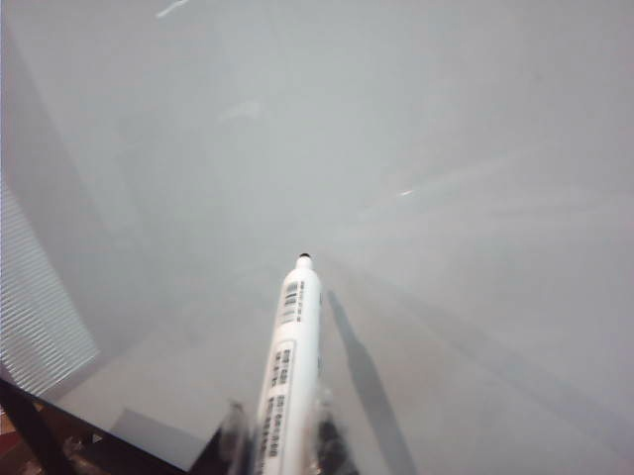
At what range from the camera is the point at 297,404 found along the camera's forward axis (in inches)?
4.09
